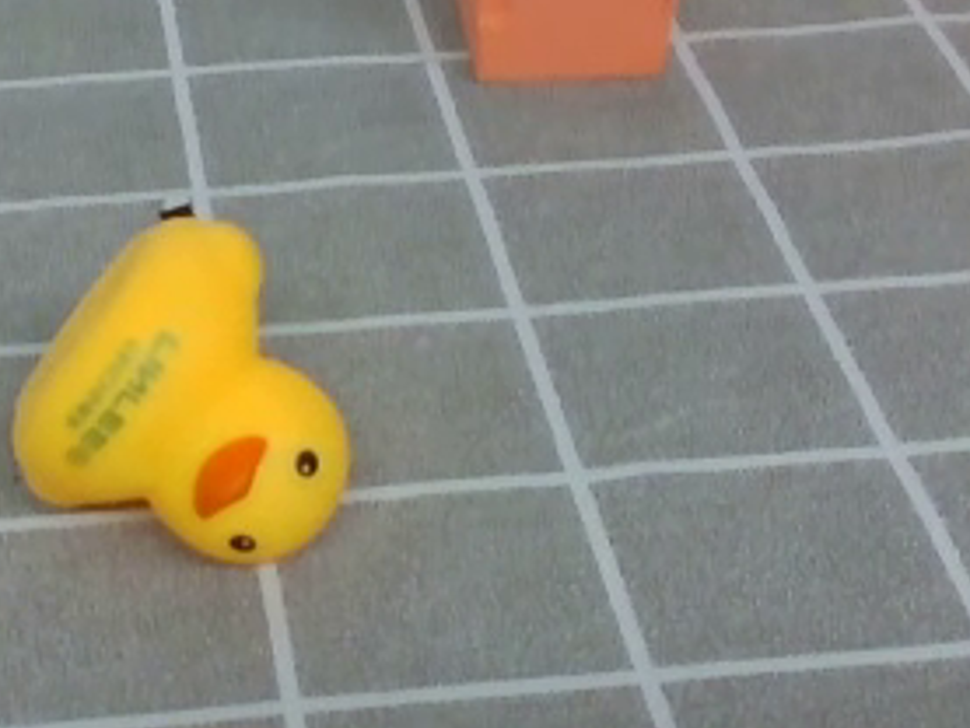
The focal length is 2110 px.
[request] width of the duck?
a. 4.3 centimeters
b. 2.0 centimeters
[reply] a. 4.3 centimeters
